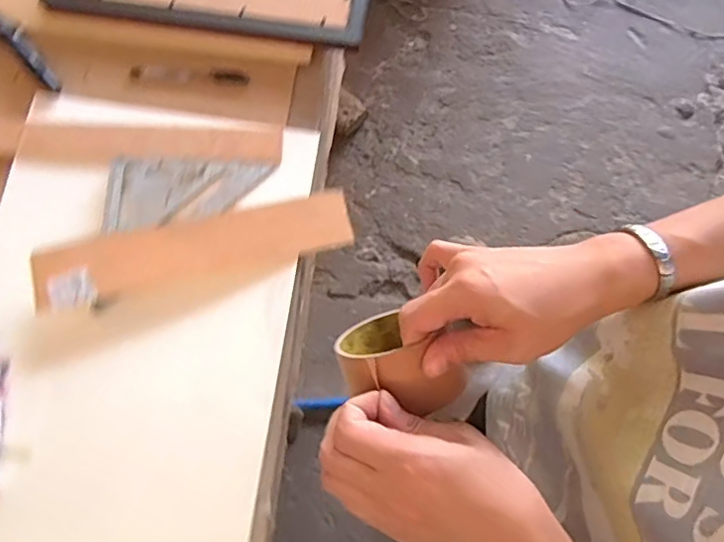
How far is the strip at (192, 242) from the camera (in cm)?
63.2
